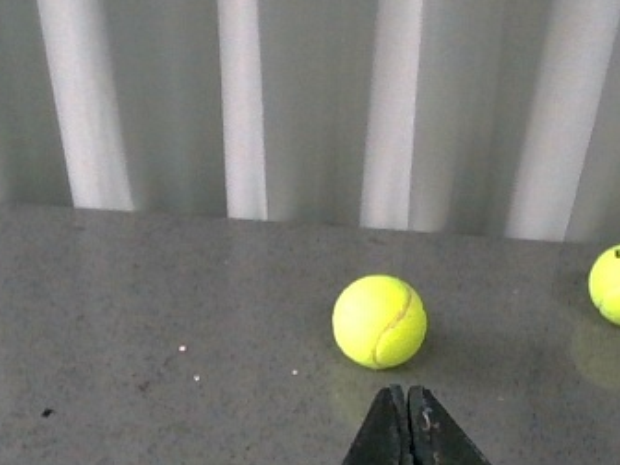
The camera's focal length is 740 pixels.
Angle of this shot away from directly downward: 61 degrees
